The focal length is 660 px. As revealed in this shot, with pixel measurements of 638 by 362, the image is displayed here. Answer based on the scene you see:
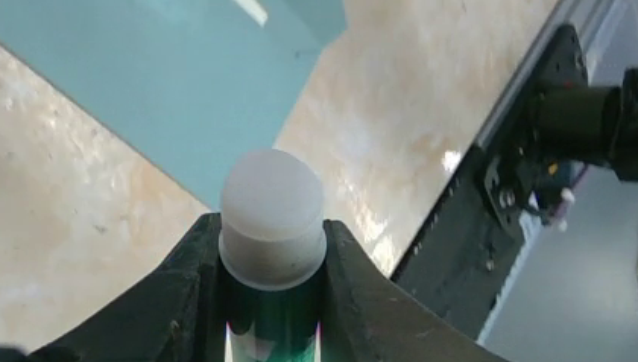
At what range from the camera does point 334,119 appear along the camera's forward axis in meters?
0.375

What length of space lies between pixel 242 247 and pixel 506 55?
460 millimetres

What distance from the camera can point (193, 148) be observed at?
11.81 inches

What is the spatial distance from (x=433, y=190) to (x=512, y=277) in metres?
0.140

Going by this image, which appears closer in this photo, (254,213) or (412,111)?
(254,213)

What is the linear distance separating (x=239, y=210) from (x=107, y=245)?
0.184 m

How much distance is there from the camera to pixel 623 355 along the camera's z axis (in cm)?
79.3

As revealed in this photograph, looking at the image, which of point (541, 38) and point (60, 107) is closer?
point (60, 107)

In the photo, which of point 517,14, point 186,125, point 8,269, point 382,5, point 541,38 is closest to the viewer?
point 8,269

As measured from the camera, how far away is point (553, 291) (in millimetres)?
624

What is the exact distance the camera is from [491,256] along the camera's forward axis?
20.54 inches

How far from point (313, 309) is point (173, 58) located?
188mm

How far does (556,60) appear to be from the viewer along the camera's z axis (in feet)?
1.870

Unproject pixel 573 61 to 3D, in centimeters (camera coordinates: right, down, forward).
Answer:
(22.5, -10.6, 59.5)

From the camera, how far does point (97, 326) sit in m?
0.086

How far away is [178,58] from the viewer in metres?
0.289

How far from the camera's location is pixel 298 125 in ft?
1.155

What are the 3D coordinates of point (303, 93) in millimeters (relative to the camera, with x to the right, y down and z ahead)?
(-9, -47, 352)

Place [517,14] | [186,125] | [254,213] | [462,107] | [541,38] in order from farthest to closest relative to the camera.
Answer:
[541,38] > [517,14] > [462,107] > [186,125] > [254,213]

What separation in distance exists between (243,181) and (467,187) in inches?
15.85

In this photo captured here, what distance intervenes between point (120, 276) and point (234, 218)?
190 mm

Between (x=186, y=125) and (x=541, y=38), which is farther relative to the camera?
(x=541, y=38)

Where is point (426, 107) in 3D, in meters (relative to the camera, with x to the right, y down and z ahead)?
(0.071, -0.050, 0.444)
